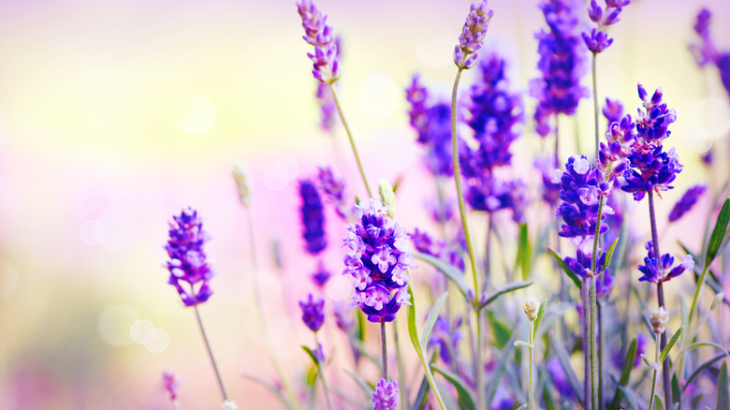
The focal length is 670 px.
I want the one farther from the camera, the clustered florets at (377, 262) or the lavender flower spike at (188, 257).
the lavender flower spike

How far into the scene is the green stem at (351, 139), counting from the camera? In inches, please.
8.9 inches

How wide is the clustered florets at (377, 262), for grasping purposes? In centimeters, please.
2.1 centimeters

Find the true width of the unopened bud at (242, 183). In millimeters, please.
6 millimeters

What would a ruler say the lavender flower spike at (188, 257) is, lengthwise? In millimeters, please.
35 millimeters

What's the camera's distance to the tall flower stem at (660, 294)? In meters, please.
0.229 meters

